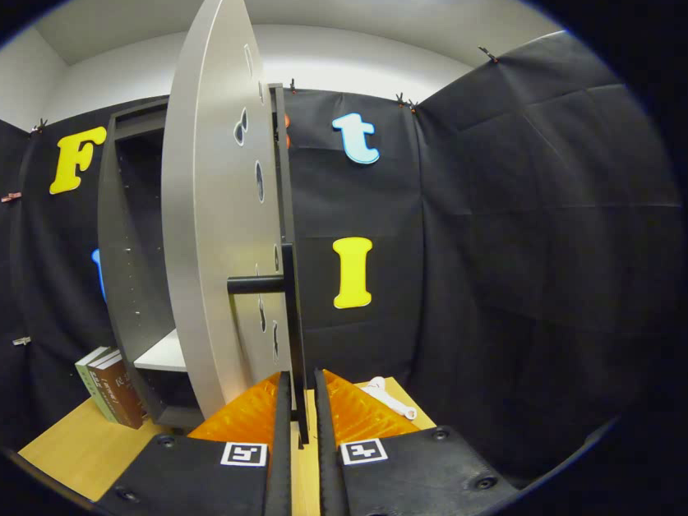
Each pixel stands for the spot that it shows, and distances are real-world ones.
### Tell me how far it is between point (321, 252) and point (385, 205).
14.4 inches

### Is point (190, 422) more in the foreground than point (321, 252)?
yes

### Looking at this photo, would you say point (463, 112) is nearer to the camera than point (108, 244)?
no

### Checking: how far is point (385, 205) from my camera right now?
44.9 inches

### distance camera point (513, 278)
31.8 inches

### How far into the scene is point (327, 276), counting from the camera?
42.2 inches

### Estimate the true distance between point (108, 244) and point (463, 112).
49.0 inches

